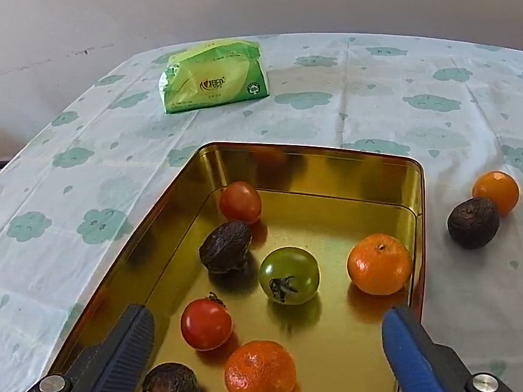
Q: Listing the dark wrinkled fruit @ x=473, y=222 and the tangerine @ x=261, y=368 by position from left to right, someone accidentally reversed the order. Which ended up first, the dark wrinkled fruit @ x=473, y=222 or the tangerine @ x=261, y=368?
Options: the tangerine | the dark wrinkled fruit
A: the dark wrinkled fruit
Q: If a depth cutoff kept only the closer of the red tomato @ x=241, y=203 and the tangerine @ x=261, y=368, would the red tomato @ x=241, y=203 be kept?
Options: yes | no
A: no
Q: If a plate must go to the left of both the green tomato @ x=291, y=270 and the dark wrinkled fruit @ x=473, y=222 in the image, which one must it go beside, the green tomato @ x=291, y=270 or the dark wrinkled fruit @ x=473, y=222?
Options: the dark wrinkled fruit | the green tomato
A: the green tomato
